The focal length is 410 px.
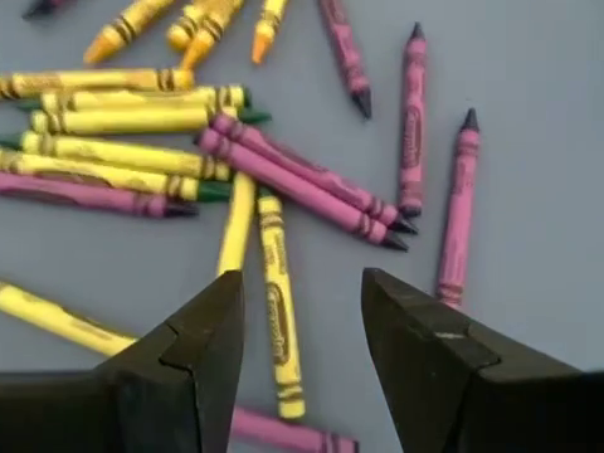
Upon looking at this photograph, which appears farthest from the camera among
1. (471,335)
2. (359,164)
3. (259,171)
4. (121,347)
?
(359,164)

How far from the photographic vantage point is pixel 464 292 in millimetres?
168

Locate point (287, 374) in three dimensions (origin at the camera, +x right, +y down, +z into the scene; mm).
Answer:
(-5, 51, 140)

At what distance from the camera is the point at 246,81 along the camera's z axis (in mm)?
173

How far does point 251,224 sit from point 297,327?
0.042 m

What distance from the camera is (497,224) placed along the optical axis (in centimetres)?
17.9

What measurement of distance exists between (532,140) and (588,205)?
0.119 feet

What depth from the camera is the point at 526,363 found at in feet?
0.208

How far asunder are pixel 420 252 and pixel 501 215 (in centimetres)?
4.0

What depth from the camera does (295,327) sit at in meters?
0.151

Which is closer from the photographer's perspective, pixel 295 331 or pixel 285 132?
pixel 295 331

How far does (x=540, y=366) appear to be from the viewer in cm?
6.3

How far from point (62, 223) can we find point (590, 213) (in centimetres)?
21.7

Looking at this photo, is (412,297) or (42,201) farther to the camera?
(42,201)

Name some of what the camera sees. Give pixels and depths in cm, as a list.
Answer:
- yellow crayon (277, 303): 14.7 cm

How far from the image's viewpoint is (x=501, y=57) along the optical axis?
0.663 ft

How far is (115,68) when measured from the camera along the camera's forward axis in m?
0.163

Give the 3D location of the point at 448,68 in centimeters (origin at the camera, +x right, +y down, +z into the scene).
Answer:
(6.6, -7.2, 19.5)
